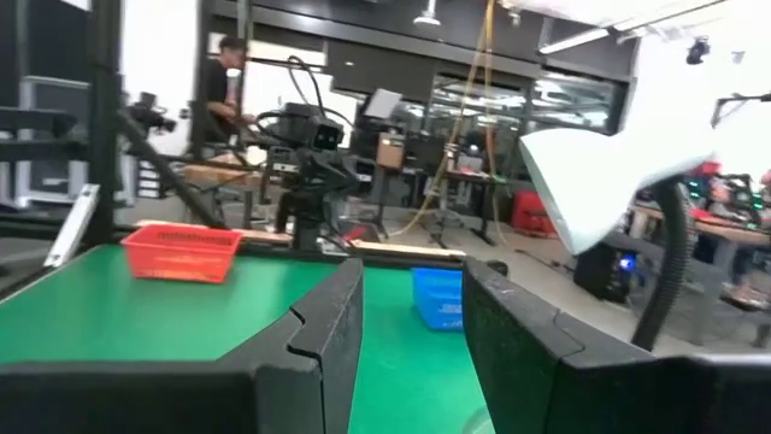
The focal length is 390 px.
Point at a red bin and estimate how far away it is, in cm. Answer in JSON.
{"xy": [184, 252], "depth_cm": 56.9}
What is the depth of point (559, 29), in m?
4.743
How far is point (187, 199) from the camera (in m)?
0.696
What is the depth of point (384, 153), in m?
4.213
